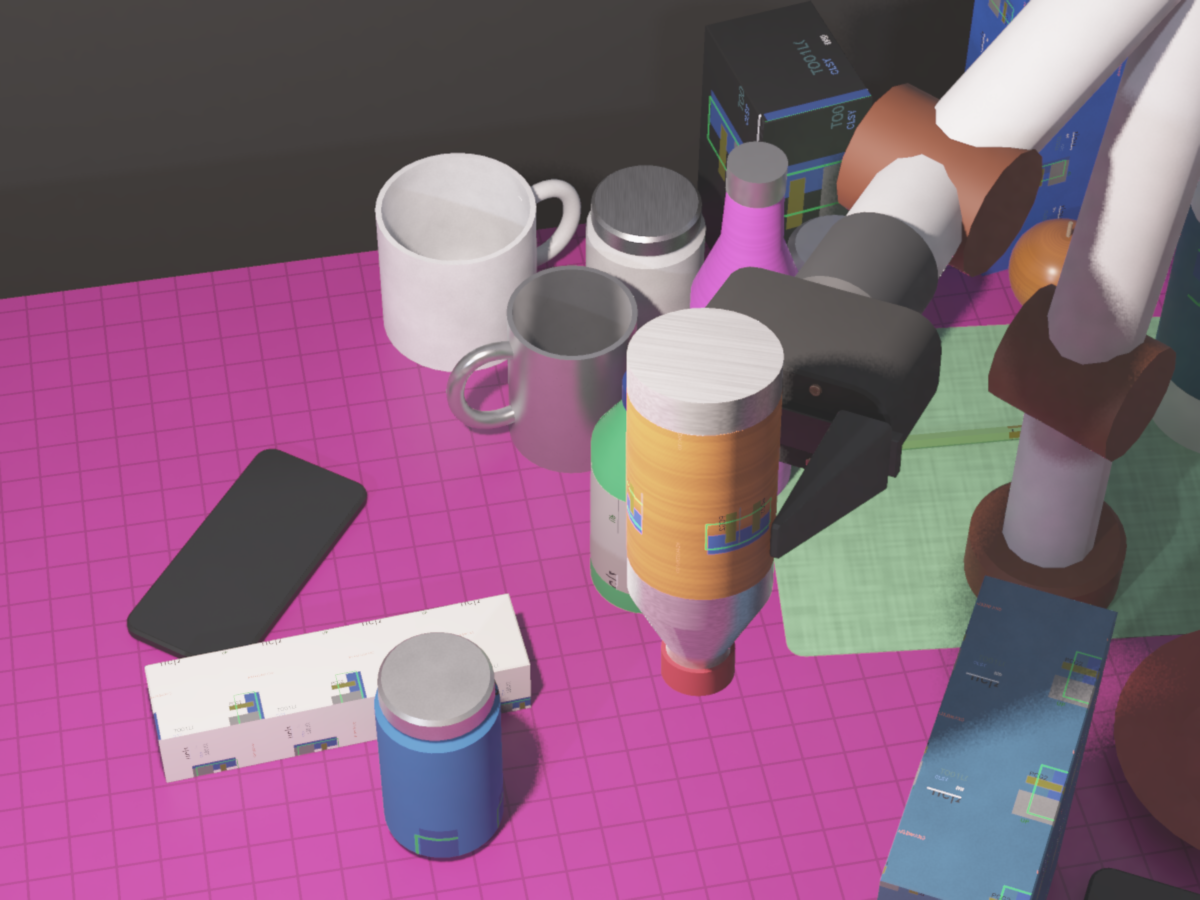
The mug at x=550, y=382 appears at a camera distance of 1.49 m.
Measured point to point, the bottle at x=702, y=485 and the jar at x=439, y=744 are 0.32 m apart.
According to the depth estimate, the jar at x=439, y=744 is 1.30 m from the camera.
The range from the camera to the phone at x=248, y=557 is 1.49 m.
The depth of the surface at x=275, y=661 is 1.41 m.
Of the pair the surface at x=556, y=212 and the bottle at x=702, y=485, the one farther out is the surface at x=556, y=212.
